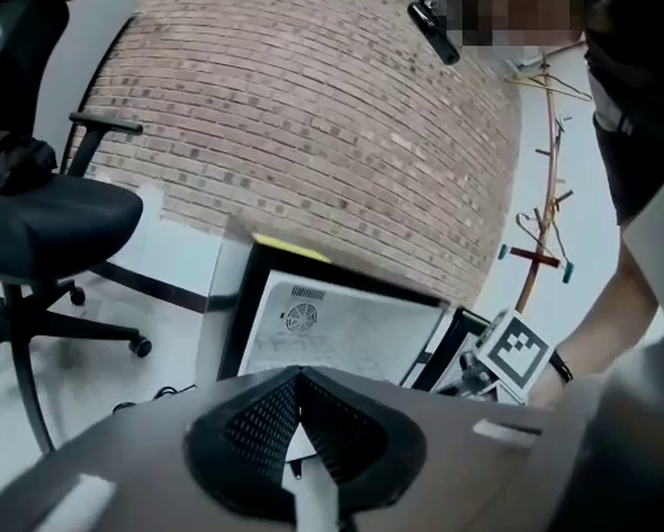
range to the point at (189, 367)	47.0 centimetres
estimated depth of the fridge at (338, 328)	53.1 centimetres
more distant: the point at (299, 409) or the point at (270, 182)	the point at (270, 182)
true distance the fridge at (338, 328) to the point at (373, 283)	32.7 centimetres
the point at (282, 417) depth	8.1 centimetres
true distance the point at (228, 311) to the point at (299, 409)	12.4 centimetres
